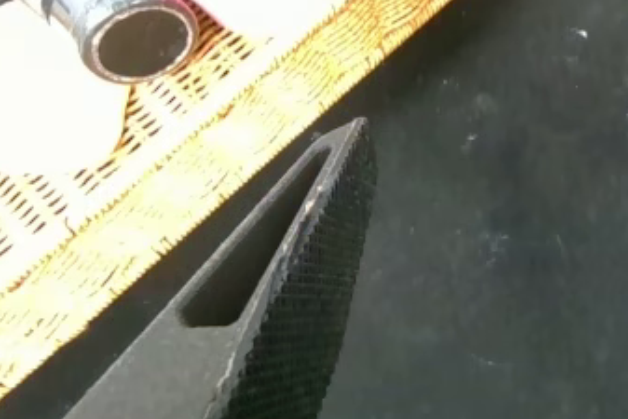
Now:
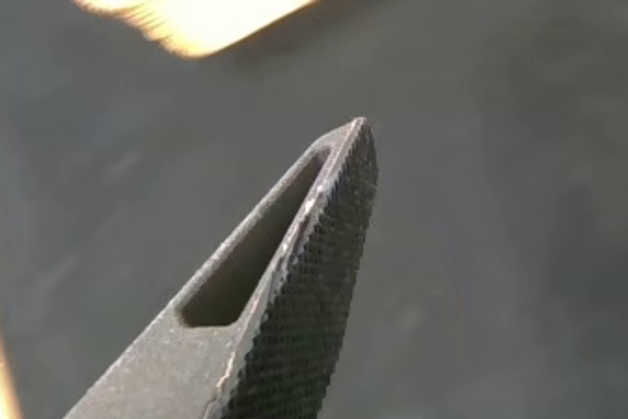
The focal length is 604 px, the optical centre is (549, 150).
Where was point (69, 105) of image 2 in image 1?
out of view
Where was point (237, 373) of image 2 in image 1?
on the gripper
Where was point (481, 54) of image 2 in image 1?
hidden
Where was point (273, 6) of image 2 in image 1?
[20, 363]
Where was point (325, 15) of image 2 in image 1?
[101, 347]
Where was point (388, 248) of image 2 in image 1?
out of view
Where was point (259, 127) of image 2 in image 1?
out of view
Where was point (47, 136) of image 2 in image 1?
out of view
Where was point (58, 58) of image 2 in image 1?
out of view
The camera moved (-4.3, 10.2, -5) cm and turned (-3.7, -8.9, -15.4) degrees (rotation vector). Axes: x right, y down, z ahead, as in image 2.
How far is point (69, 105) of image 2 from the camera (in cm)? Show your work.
Match in image 1: out of view, so can't triangulate
Depth by eye ~ 36.8 cm
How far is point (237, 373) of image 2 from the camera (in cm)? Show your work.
Match in image 1: it moves with the camera, so can't triangulate
Depth by eye ~ 6.9 cm
